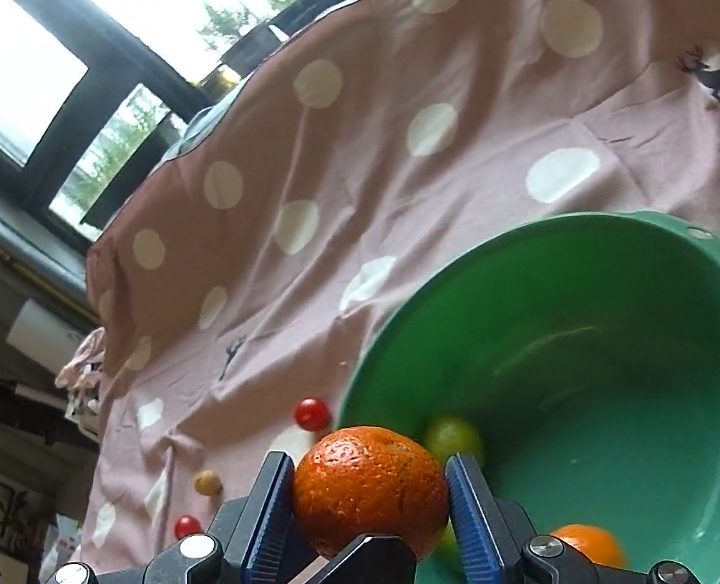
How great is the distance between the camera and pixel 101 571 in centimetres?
42.2

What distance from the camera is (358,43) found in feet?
1.69

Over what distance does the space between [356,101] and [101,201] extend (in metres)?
1.20

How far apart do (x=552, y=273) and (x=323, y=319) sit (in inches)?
9.76

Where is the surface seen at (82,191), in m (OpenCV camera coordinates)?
(-0.954, -0.379, 1.290)

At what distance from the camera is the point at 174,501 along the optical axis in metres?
0.39

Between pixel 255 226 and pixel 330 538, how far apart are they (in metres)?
0.55

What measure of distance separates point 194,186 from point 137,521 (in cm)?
47.1

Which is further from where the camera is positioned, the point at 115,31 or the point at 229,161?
the point at 115,31

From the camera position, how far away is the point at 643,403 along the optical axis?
0.619 feet

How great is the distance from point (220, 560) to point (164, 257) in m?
0.69

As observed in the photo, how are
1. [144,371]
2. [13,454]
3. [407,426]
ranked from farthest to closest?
[13,454]
[144,371]
[407,426]

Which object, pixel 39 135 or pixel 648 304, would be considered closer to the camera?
pixel 648 304

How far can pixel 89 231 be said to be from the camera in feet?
4.50

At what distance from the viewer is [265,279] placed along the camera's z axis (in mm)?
545

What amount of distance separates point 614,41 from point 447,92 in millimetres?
197

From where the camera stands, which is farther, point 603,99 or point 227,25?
point 227,25

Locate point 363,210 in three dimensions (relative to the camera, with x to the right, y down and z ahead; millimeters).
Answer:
(3, -90, 481)

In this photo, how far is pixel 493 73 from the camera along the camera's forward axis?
0.43m

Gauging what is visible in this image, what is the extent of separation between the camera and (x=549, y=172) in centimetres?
34.5

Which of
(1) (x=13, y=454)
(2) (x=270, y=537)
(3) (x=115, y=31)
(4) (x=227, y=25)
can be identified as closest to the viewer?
(2) (x=270, y=537)

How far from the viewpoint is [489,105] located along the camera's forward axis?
432 mm

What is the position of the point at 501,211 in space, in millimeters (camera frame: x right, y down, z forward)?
(118, -70, 355)
